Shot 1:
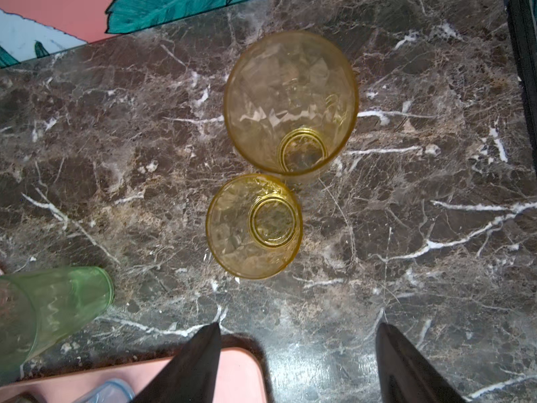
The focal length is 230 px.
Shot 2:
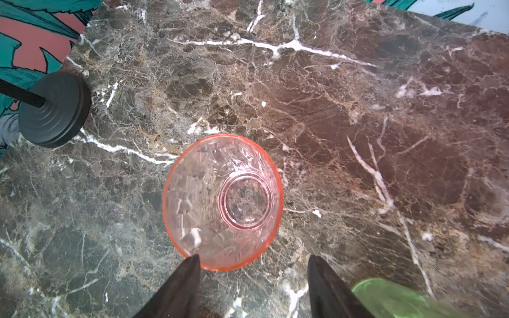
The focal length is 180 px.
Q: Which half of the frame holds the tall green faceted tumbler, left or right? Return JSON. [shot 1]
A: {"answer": "left"}
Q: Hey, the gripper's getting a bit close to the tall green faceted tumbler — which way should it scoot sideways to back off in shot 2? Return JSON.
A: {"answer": "left"}
